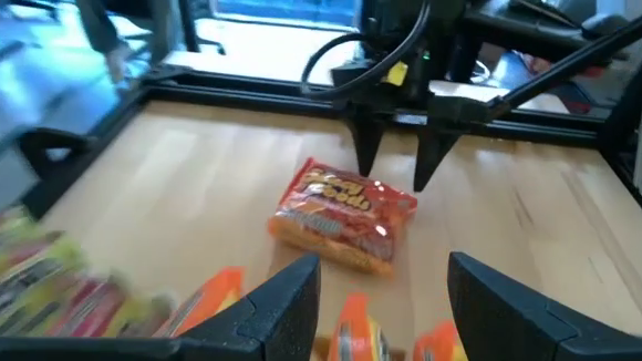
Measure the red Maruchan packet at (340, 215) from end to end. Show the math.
Physical size ≈ 12.7 cm
Edges: (284, 195), (398, 236)
Size in pixels = √((398 - 284)² + (236 - 195)²) = 121 px
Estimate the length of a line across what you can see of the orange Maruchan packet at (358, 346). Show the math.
Physical size ≈ 3.3 cm
Edges: (330, 346), (387, 346)
Size in pixels = 387 - 330 = 57 px
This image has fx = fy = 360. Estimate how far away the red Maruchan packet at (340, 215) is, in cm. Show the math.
Distance = focal length × physical size / size in pixels = 360 × 12.7 / 121 = 37.8 cm
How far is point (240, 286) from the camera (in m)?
0.215
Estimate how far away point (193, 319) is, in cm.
19.5
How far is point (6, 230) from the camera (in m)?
0.237
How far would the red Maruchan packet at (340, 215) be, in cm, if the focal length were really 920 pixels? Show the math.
Distance = focal length × physical size / size in pixels = 920 × 12.7 / 121 = 96.6 cm
